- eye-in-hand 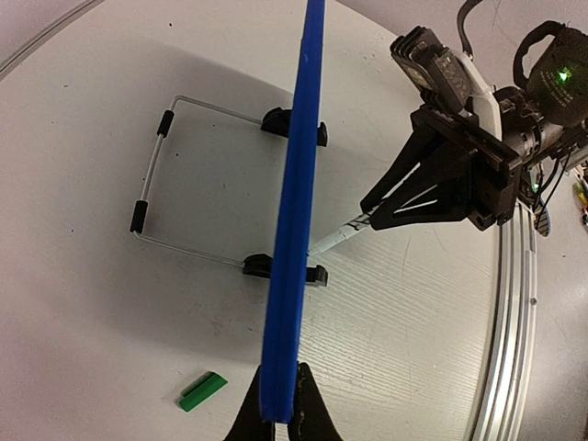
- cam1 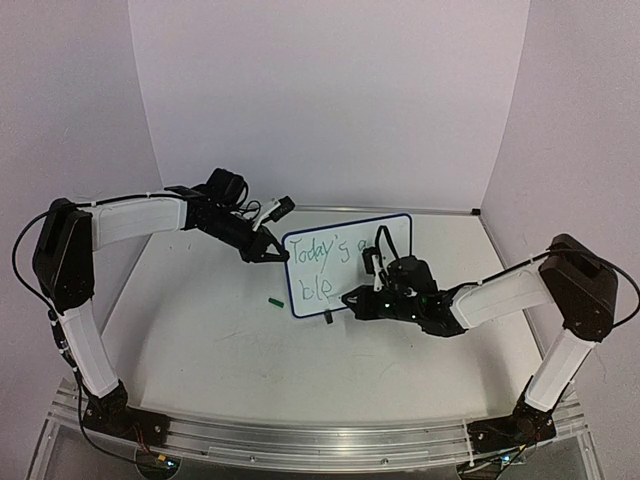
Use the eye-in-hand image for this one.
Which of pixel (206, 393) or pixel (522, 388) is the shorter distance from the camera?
pixel (206, 393)

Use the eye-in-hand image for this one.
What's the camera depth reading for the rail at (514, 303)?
34.3 cm

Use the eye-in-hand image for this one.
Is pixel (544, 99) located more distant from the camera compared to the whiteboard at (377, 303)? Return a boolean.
false

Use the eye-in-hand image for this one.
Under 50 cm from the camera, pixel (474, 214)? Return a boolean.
true

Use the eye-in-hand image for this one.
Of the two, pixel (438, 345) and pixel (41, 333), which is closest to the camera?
pixel (41, 333)

